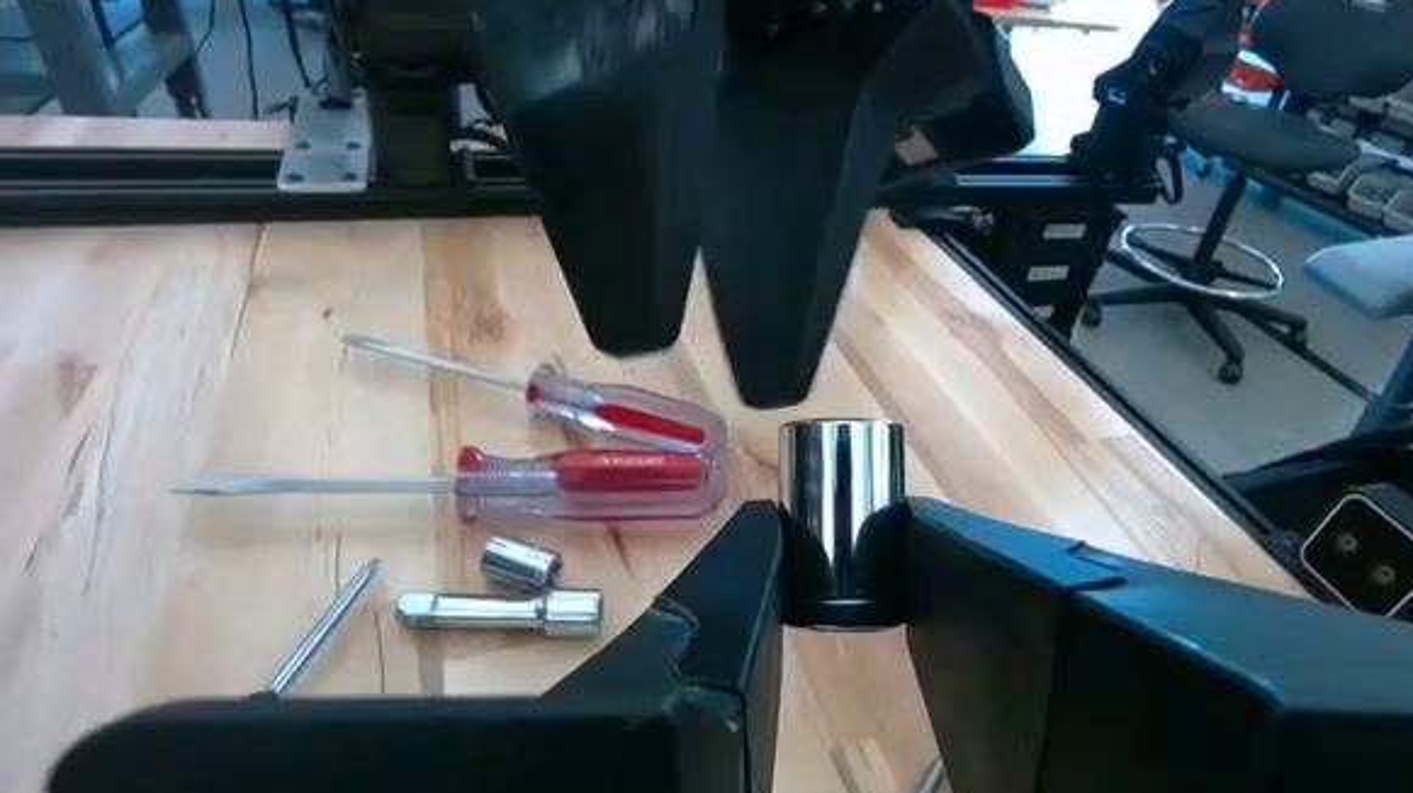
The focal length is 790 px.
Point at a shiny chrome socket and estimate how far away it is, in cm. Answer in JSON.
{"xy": [840, 453], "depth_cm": 10.0}
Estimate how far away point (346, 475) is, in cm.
32.9
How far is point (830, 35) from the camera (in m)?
0.145
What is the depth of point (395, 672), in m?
0.263
